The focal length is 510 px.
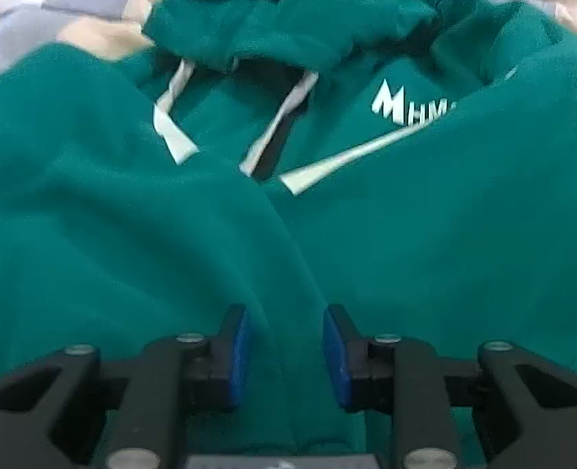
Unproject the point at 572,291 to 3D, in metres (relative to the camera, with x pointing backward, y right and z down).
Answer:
(-0.162, 0.102, 0.022)

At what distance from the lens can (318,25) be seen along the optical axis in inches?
14.23

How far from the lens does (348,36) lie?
0.356 m

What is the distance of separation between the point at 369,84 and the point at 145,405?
323 mm

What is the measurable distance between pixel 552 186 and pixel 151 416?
19.7 centimetres

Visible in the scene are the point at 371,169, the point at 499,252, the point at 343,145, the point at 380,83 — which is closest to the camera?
the point at 499,252

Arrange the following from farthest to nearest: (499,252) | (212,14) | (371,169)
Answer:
(212,14) > (371,169) > (499,252)

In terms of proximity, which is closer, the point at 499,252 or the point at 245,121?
the point at 499,252

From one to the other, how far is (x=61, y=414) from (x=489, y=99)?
272mm

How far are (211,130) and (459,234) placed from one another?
20.5cm

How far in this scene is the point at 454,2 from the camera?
16.21 inches

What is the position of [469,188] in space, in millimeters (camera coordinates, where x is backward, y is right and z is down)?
(-232, 87, -21)

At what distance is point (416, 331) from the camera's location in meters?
0.188

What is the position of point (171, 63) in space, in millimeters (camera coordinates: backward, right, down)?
(-431, -106, -153)

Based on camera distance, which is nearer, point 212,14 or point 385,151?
point 385,151

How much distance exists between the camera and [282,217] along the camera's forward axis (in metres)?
0.245

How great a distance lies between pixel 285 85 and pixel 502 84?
0.173 meters

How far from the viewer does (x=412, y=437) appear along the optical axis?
2.55 inches

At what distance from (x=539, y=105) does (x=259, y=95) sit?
0.213 meters

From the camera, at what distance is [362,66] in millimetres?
366

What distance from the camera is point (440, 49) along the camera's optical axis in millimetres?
407

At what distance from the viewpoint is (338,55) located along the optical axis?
0.356 metres

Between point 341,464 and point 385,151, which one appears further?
point 385,151
